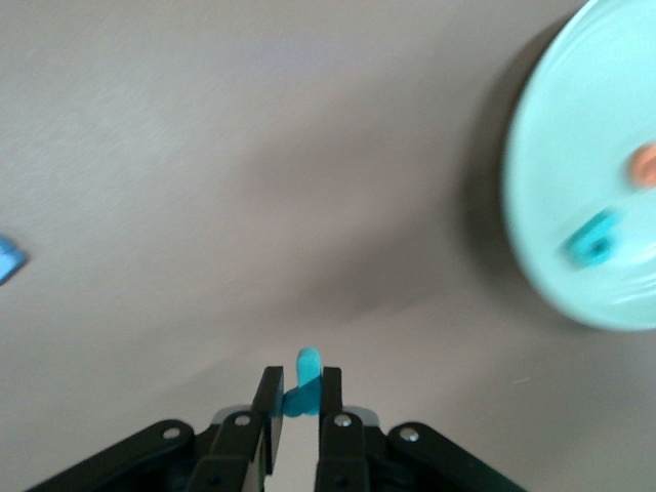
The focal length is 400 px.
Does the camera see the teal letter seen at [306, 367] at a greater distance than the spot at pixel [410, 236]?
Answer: no
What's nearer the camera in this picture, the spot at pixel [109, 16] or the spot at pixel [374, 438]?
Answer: spot at pixel [374, 438]
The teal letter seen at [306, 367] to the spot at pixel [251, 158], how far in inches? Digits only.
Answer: 4
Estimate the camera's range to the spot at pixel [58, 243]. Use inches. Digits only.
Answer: 8
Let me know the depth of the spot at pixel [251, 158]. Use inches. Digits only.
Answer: 8
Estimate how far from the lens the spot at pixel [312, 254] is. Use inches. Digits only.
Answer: 9
